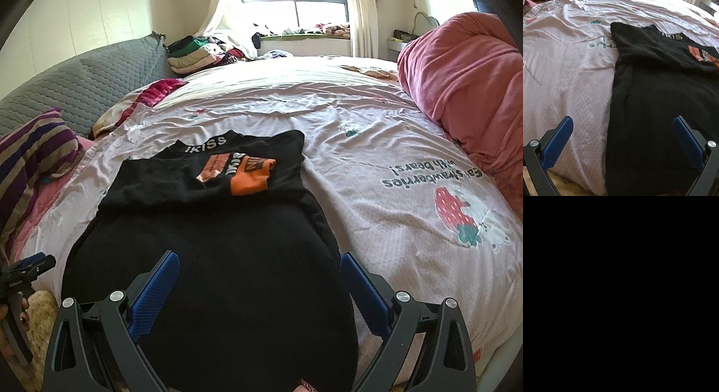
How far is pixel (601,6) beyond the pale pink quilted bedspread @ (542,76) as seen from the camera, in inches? approx. 10.0 in
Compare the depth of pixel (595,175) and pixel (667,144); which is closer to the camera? pixel (595,175)
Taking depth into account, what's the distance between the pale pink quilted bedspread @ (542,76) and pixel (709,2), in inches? approx. 134.5 in
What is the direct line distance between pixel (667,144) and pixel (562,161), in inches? approx. 5.6 in
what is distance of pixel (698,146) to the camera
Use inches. approx. 2.6 in
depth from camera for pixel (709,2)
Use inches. approx. 65.4 in
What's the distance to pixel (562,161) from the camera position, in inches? approx. 5.3 in
